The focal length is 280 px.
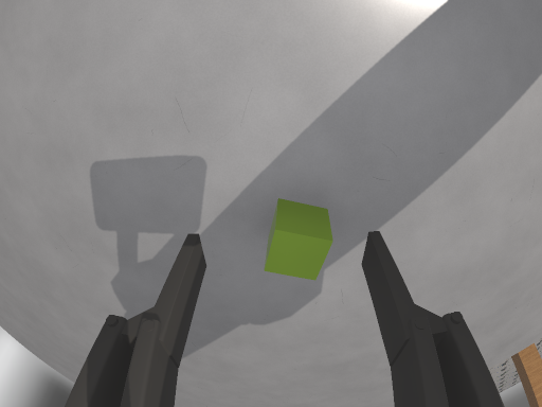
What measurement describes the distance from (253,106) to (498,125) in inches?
5.08

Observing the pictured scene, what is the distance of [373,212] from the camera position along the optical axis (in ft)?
0.48

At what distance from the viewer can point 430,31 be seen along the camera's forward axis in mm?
94

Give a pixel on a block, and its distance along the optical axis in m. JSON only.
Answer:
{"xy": [297, 240], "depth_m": 0.124}

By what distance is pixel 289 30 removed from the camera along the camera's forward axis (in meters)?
0.10

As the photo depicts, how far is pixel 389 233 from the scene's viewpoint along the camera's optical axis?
0.15m

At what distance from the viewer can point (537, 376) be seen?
0.71 m

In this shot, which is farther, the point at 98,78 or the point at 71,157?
the point at 71,157

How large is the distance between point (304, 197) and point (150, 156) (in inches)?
3.29

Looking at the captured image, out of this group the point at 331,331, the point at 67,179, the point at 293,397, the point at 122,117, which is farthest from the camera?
the point at 293,397

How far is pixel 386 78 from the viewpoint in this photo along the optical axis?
0.11 meters

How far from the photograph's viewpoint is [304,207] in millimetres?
143

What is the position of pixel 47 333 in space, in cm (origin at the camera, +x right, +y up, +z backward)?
(-34.4, -19.9, -30.1)

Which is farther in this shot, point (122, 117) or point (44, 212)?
point (44, 212)

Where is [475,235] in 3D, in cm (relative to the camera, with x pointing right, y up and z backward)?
(13.4, -2.1, -14.8)

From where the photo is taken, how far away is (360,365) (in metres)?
0.24

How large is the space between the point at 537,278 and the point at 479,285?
0.263 feet
